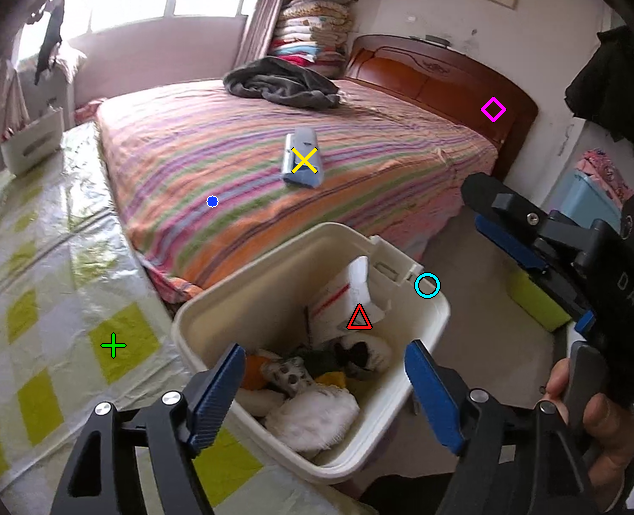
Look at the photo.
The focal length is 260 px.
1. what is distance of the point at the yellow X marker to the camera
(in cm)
Approx. 33.3 centimeters
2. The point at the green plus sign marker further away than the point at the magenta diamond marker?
Nope
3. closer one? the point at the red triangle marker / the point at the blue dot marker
The point at the red triangle marker
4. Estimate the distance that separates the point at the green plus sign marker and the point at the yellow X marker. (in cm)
Approx. 30.4 centimeters
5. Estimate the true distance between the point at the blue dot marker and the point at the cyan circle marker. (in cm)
Approx. 25.9 centimeters
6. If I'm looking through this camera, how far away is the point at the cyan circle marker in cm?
Approx. 25.2 centimeters
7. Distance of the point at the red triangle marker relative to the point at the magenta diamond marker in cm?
Approx. 201.3 centimeters
